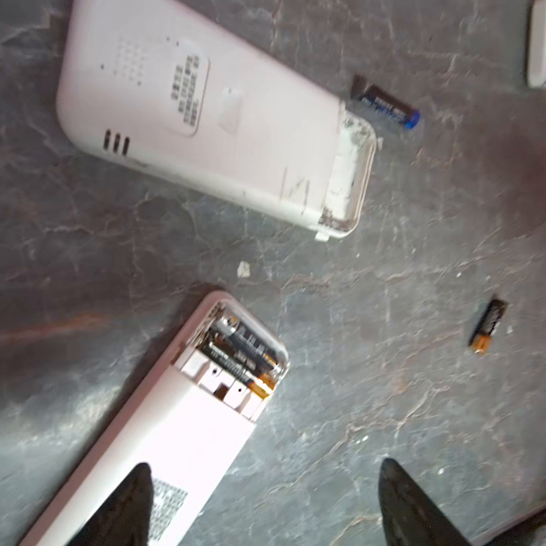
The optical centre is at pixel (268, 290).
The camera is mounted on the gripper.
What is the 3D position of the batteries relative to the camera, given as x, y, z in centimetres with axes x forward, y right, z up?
(14.8, -1.2, -3.2)

